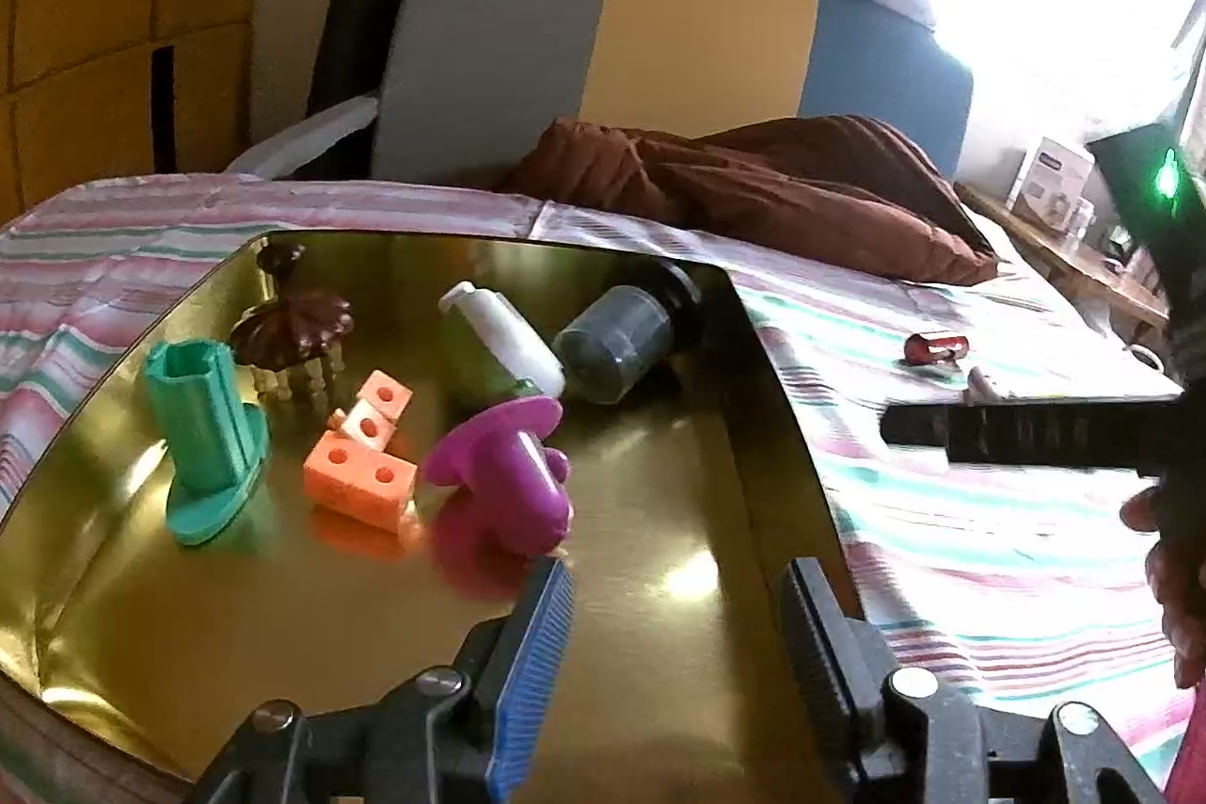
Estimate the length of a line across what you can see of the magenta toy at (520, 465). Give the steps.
Actual size ≈ 4.8 cm
Endpoints: (469, 419), (572, 512)
Size in pixels = sqrt((572 - 469)^2 + (512 - 419)^2) = 139 px
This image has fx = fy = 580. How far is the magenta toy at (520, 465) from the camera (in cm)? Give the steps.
Depth = focal length * actual size / size in pixels = 580 * 4.8 / 139 = 20.0 cm
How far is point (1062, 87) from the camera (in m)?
1.168
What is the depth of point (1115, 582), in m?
0.271
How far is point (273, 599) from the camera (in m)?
0.159
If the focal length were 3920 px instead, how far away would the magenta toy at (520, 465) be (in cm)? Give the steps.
Depth = focal length * actual size / size in pixels = 3920 * 4.8 / 139 = 135.4 cm
